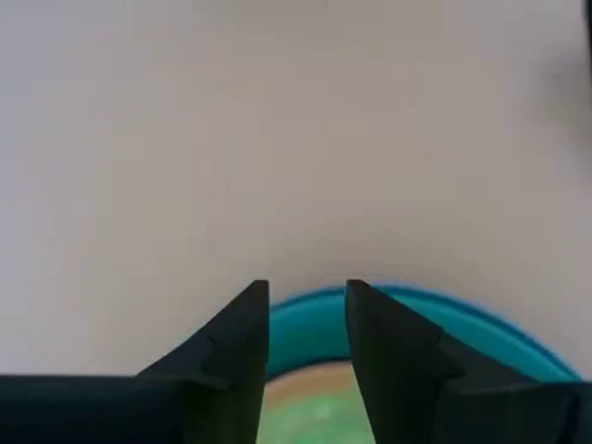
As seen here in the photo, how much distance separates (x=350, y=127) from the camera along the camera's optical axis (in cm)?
27.5

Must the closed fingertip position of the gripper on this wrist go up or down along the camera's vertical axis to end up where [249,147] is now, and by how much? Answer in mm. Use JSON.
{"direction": "up", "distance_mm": 72}

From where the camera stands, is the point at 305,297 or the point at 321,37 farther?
the point at 321,37

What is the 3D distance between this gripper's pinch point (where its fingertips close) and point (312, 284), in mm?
146

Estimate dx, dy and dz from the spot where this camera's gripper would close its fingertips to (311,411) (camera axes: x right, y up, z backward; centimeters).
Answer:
(0.6, -8.8, -11.8)

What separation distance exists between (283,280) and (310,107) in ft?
0.397

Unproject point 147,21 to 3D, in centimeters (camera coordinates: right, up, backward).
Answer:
(-11.8, 15.9, -30.9)

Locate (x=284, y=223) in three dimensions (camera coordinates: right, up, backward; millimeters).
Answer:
(-8, -1, -265)

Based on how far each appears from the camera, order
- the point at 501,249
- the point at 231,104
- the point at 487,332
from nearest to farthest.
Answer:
1. the point at 487,332
2. the point at 501,249
3. the point at 231,104

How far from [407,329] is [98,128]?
0.290m

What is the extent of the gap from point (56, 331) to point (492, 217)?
29.6cm

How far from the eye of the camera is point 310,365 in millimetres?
230

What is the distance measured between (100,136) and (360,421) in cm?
26.4

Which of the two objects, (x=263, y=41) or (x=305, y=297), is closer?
(x=305, y=297)

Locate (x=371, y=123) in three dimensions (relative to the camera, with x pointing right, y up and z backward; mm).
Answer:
(51, 66, -274)

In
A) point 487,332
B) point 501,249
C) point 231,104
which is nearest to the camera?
point 487,332

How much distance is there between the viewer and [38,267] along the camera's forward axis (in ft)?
0.894

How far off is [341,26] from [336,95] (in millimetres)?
55

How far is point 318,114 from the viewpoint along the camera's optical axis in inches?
11.01

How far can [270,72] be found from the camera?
0.950 ft

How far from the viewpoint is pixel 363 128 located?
10.81 inches

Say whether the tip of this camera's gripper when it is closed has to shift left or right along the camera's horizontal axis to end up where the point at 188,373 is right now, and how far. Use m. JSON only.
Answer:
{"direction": "left", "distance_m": 0.018}

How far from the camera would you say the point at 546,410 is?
0.134 feet

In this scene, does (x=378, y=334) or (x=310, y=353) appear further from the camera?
(x=310, y=353)

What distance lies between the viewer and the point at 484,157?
0.263 meters

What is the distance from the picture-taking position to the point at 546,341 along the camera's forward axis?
0.780 feet

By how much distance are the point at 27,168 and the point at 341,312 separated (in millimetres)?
256
